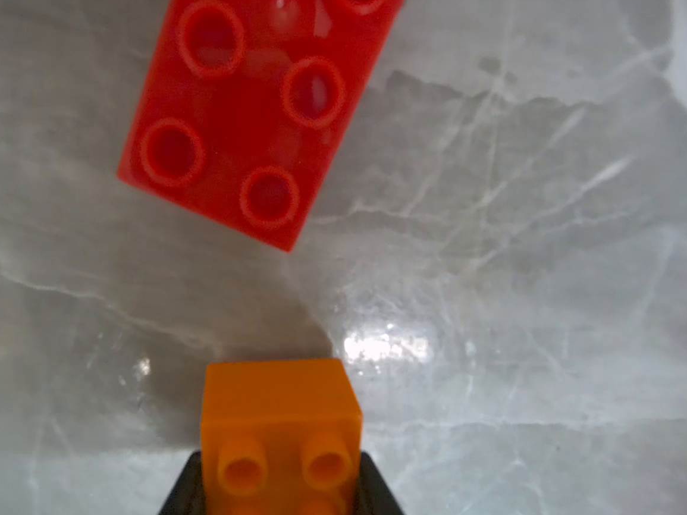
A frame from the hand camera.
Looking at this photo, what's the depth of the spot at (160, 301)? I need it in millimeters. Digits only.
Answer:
86
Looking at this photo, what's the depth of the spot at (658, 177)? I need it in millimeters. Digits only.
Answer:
107
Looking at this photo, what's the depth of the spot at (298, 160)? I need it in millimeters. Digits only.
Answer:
65
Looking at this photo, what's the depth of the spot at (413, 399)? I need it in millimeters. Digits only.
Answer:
111
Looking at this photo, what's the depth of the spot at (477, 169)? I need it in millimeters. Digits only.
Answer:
96
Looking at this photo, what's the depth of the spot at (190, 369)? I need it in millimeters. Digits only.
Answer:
93
